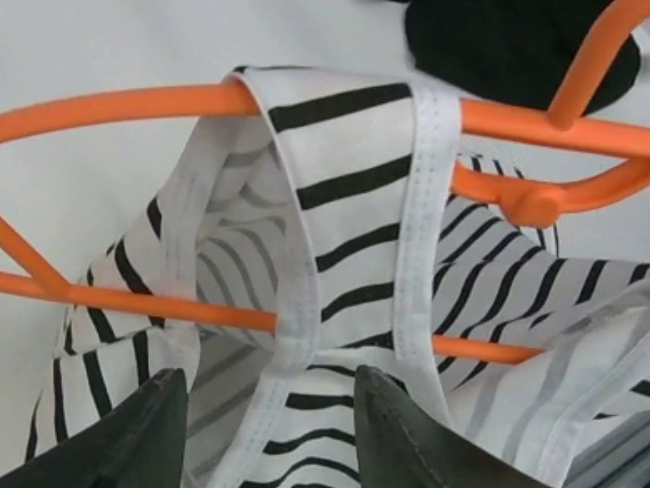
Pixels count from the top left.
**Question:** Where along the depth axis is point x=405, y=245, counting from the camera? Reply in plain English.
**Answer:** Maybe 161 millimetres.

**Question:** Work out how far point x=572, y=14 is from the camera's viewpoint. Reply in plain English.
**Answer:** It's about 593 millimetres away.

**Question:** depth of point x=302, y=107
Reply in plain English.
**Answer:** Somewhere near 142 millimetres.

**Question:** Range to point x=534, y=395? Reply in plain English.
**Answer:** It's roughly 219 millimetres from the lens.

